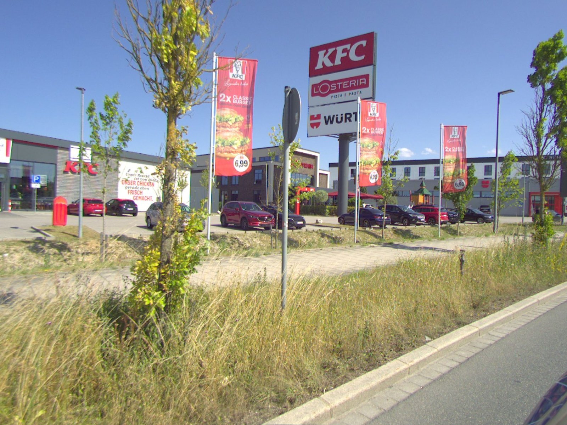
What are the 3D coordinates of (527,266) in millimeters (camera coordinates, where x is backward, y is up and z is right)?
(-7654, -1138, 5319)

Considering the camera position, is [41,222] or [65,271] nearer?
[65,271]

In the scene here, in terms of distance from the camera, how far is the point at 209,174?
12.0 m

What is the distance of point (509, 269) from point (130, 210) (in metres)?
29.1

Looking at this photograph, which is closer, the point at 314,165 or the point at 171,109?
the point at 171,109

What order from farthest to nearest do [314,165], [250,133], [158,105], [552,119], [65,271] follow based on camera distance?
[314,165], [250,133], [552,119], [65,271], [158,105]

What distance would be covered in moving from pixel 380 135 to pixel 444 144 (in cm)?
660

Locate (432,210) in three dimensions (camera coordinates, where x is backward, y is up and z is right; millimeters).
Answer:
(-30262, 121, 12876)

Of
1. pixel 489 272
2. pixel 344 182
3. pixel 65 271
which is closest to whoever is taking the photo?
pixel 65 271

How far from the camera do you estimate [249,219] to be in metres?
20.2

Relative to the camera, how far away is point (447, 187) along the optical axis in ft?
69.0

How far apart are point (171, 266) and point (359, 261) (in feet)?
14.8

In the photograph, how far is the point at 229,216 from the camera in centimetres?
2210

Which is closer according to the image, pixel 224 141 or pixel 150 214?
pixel 224 141

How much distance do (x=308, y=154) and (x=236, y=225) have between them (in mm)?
33827

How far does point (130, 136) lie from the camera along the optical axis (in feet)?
37.5

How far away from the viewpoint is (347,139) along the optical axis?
1615 inches

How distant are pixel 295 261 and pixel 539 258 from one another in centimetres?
554

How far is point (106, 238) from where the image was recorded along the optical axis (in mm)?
11048

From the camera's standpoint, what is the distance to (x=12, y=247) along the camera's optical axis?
12.2m

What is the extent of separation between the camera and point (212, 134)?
1214cm

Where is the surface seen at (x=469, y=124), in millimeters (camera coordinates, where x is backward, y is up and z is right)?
(-20970, 5074, 11151)

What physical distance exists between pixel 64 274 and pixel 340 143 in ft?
123
